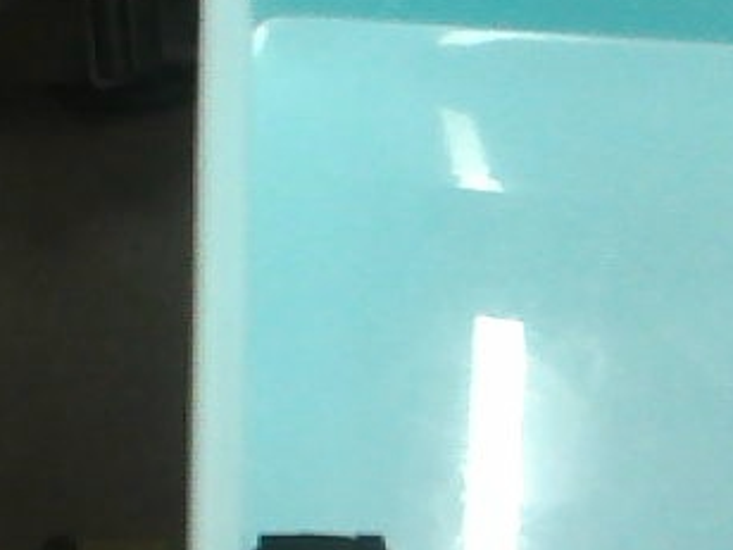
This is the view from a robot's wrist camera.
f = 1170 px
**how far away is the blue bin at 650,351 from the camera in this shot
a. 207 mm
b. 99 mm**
a.

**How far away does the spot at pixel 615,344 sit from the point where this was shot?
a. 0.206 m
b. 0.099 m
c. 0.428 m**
a.

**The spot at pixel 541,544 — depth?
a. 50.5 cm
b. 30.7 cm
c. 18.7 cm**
c.

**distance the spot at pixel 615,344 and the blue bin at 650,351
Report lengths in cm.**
0.6 cm

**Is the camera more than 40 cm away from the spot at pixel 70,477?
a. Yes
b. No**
a.

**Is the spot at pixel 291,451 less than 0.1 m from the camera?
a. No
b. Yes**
a.

